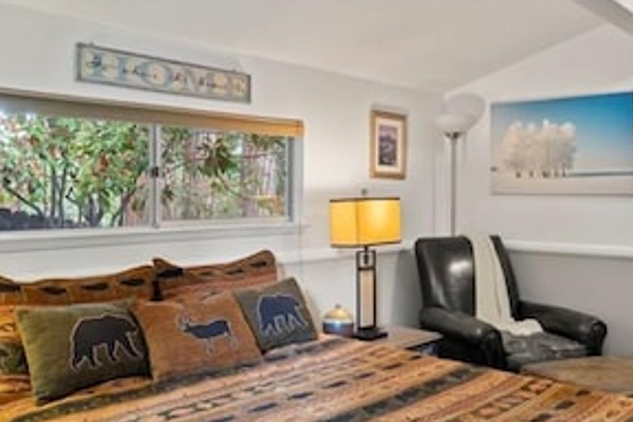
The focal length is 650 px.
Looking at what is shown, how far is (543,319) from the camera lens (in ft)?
13.6

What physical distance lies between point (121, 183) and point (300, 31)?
1172mm

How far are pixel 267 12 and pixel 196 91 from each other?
0.51 metres

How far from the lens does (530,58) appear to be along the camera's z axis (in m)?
4.42

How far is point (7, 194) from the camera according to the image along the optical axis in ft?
8.68

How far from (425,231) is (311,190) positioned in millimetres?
1193

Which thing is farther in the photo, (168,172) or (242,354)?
(168,172)

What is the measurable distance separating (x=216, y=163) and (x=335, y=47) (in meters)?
0.92

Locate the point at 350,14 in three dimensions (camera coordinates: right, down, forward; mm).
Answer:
(166, -990, 3245)

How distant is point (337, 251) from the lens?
3.94 metres

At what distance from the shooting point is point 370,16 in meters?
3.33

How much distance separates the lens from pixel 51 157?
2793mm

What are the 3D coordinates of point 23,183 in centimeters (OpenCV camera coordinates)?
(-124, -12, 270)

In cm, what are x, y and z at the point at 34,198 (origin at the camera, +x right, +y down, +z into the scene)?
(-121, -5, 274)

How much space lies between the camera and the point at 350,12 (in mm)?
3224

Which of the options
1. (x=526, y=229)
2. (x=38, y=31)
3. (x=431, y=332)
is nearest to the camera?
(x=38, y=31)

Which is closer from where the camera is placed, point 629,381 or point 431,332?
point 629,381

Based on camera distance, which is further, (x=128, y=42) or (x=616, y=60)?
(x=616, y=60)

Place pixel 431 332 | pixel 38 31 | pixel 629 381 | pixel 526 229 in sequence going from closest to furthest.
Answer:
1. pixel 38 31
2. pixel 629 381
3. pixel 431 332
4. pixel 526 229

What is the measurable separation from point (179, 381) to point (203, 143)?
139cm

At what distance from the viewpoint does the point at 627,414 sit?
7.08 ft

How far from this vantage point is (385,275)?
170 inches

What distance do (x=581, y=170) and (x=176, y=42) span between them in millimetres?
2735
